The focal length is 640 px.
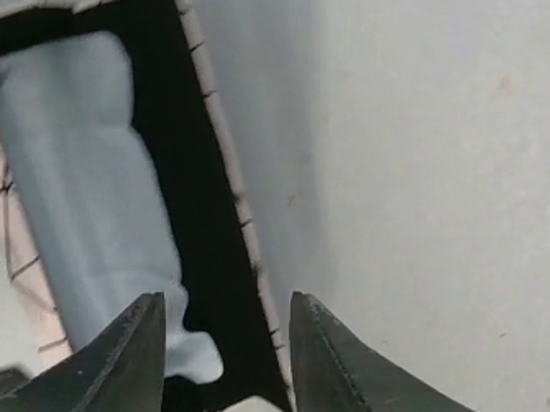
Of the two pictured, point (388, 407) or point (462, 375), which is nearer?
point (388, 407)

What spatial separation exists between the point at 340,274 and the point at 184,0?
108 mm

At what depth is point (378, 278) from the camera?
0.760ft

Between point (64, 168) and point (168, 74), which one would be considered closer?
point (168, 74)

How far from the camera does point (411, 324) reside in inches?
9.28

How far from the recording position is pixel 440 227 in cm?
22.2

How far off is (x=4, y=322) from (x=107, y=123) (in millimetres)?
110

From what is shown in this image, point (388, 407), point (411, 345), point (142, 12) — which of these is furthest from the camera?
point (411, 345)

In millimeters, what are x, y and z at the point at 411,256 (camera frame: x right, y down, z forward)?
(47, 18, 227)

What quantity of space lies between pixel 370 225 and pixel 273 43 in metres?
0.07

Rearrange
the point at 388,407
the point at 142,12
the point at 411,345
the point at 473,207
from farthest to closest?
the point at 411,345 → the point at 473,207 → the point at 142,12 → the point at 388,407

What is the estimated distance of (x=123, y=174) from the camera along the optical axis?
22.8 centimetres

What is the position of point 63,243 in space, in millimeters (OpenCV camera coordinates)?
(-76, 14, 225)

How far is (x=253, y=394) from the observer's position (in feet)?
0.82

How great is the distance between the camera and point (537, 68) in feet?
0.66

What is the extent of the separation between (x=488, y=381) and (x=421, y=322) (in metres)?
0.03

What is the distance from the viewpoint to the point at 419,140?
0.701ft

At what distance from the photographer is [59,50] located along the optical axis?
0.21 m

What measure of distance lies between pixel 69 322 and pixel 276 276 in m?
0.08

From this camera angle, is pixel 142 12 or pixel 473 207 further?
pixel 473 207

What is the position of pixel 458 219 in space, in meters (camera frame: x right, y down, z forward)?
(0.061, 0.005, 0.220)

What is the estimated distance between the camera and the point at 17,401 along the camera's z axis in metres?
0.08
